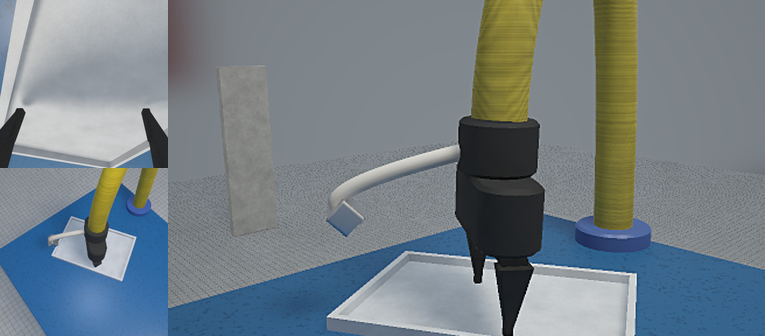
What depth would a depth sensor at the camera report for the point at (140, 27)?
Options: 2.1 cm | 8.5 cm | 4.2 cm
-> 8.5 cm
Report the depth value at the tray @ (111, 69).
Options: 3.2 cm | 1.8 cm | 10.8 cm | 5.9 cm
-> 10.8 cm
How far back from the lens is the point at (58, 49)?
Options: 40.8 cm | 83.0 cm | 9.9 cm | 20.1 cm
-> 9.9 cm
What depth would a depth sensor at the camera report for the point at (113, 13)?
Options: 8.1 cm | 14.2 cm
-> 8.1 cm
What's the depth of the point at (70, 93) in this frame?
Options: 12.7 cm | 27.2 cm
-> 12.7 cm
